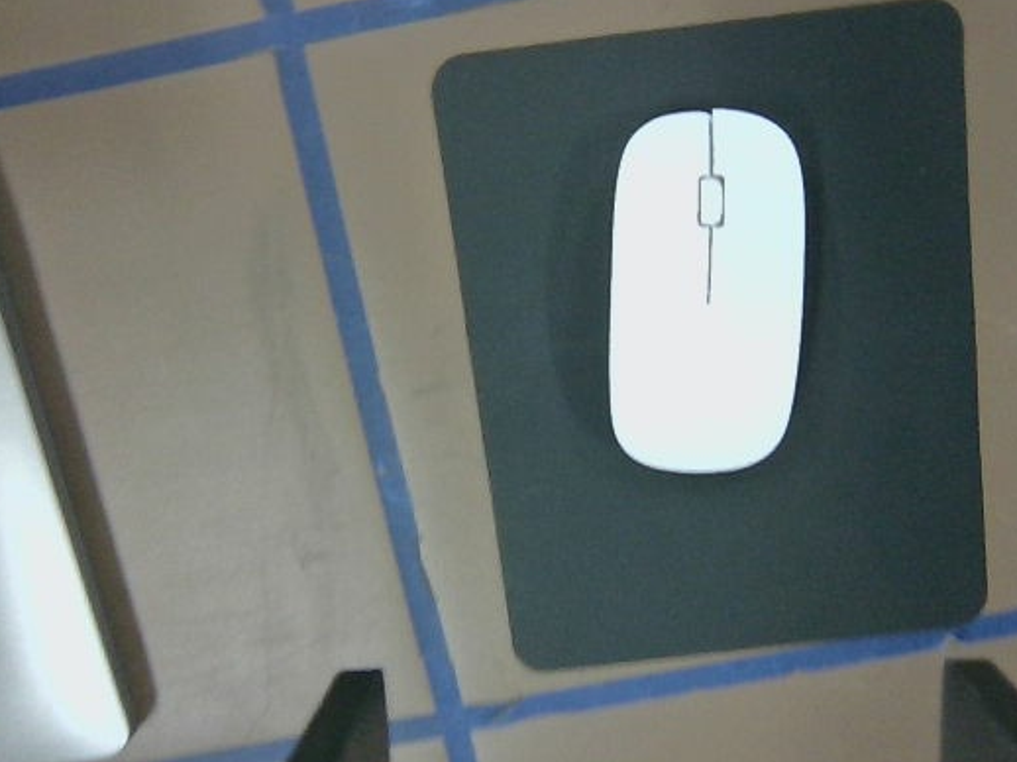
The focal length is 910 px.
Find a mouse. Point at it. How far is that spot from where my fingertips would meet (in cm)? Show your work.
Where the fingertips would meet: at (660, 690), depth ~ 16.0 cm
Mouse: at (707, 268), depth ~ 31.0 cm
Ahead = object depth - fingertip depth = 31.0 - 16.0 = 15.0 cm
Right of the fingertips ~ 2.6 cm
Down from the fingertips ~ -8.8 cm
Total distance = sqrt(ahead**2 + right**2 + down**2) = sqrt(15.0**2 + 2.6**2 + (-8.8)**2) = 17.6 cm
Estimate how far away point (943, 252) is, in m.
0.331
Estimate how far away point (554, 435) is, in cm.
34.6
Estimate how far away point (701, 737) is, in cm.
37.2
